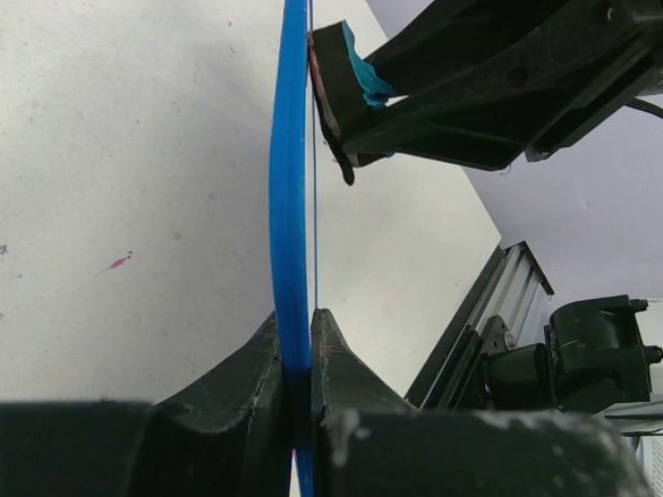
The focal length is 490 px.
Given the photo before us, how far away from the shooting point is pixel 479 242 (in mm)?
624

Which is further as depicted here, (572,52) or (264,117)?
(264,117)

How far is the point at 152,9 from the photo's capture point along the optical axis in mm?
353

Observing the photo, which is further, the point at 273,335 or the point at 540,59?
the point at 540,59

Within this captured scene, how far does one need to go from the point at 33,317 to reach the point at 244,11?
332 mm

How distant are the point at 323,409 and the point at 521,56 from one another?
15.7cm

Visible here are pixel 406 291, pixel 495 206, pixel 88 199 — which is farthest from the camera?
pixel 495 206

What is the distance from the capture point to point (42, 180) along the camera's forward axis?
245mm

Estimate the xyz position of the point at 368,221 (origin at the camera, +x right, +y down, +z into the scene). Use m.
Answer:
(0.034, -0.025, 0.454)

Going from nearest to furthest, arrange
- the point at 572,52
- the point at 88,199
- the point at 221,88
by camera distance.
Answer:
the point at 572,52 < the point at 88,199 < the point at 221,88

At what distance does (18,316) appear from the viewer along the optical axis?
0.21m

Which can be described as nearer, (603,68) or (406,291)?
(603,68)

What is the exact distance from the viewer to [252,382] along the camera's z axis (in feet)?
0.29

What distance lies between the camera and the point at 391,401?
0.08 metres

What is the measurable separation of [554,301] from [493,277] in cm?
18.3

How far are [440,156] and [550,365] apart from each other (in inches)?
10.77

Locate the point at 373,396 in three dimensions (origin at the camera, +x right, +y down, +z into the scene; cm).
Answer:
(0.7, 2.5, 8.1)

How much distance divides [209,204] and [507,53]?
0.673 feet

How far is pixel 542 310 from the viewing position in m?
0.69

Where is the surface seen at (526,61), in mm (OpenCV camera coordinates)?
(70, -67, 177)

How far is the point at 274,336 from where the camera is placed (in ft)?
0.37

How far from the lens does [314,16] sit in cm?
53.4

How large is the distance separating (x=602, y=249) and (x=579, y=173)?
0.11 m
